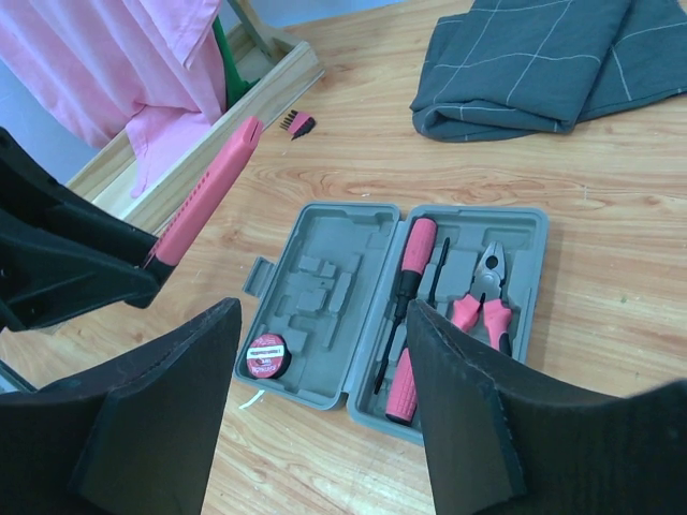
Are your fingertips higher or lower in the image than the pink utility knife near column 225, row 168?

Lower.

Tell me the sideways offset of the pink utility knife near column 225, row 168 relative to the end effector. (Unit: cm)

Left by 5.3 cm.

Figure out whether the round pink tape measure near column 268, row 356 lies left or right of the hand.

Left.

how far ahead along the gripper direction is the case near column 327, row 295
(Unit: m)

0.151 m.

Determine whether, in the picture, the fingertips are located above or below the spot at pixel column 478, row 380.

Above.

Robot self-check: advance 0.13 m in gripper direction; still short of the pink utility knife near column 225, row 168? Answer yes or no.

No.

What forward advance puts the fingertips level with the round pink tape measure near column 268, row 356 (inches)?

3.9 in.

